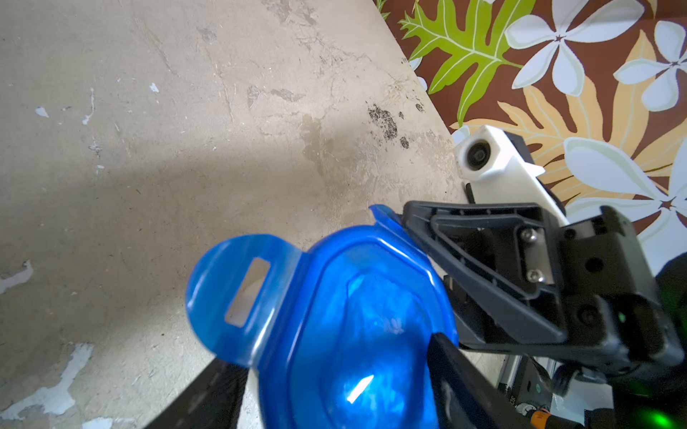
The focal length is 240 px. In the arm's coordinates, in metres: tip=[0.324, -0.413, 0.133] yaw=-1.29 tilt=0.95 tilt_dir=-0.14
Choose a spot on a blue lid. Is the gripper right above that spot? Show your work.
Blue lid: pixel (351, 306)
Where the gripper would land: (342, 348)
Gap right in the picture ~ -0.005 m (measured in the arm's xy plane; from this camera angle, the point appears right of the landing spot)
Gap up in the picture ~ 0.014 m
Picture right, in the arm's axes = (cos(yaw), sin(yaw)) = (cos(-1.29), sin(-1.29)) = (0.277, -0.961)
Picture up, in the arm's axes = (-sin(yaw), cos(yaw)) = (0.961, 0.277)
Move = gap right * picture right + gap up * picture up = -0.005 * (0.277, -0.961) + 0.014 * (0.961, 0.277) = (0.012, 0.009) m
New position = tip + move = (0.324, -0.413) + (0.012, 0.009) = (0.336, -0.404) m
Length of the move = sqrt(0.012**2 + 0.009**2) = 0.015 m
Lined up (within 0.02 m)? 0.015 < 0.02, so yes
